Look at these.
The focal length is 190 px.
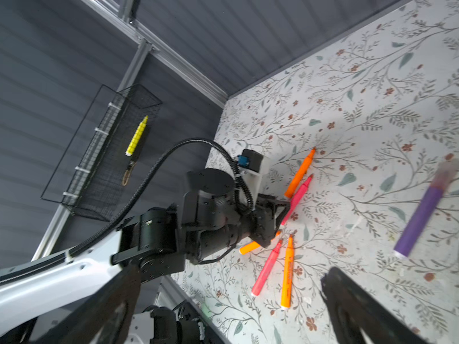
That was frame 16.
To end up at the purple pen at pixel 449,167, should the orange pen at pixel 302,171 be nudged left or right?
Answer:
Right.
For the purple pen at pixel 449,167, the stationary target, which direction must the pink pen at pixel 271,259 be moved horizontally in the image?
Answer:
Right.
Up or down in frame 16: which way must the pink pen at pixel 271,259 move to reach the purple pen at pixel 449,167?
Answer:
Up.
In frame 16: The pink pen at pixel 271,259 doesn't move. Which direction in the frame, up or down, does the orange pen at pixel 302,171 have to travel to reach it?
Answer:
Down.
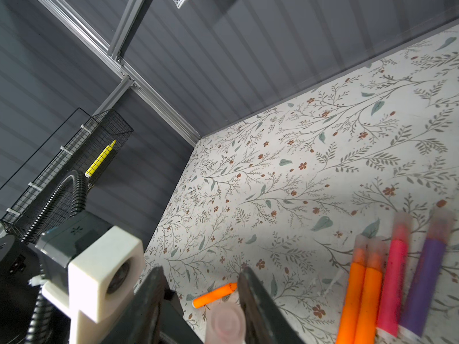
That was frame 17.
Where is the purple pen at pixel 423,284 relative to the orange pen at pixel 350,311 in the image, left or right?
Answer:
Right.
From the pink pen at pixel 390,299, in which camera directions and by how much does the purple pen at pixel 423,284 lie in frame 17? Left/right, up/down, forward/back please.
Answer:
Right by 23 millimeters, up by 20 millimeters and back by 10 millimeters.
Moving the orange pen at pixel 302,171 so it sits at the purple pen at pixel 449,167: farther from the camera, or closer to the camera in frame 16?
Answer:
Closer.
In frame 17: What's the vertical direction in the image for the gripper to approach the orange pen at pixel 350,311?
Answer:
Down.
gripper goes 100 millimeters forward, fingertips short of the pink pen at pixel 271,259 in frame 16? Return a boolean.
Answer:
True
